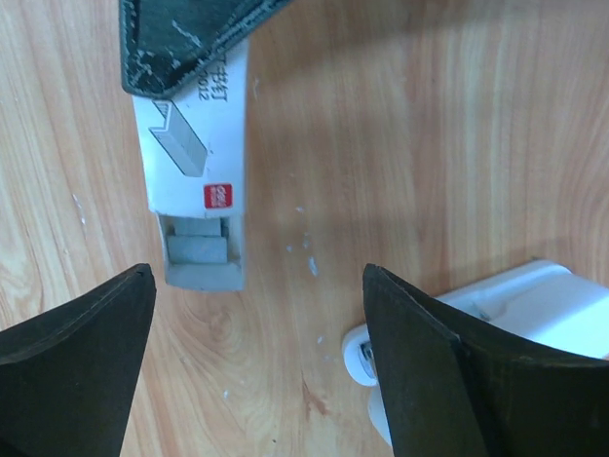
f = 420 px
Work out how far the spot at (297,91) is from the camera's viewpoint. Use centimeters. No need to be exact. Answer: Maybe 16 centimeters.
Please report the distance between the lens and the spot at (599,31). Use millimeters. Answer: Maybe 172 millimeters.
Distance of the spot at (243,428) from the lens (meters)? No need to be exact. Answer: Roughly 0.21 meters.
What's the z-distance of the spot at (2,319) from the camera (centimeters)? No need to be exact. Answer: I'd estimate 18 centimeters.
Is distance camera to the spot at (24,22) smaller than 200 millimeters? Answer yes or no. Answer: yes
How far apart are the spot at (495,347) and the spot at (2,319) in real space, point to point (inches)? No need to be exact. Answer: Roughly 8 inches in a straight line.
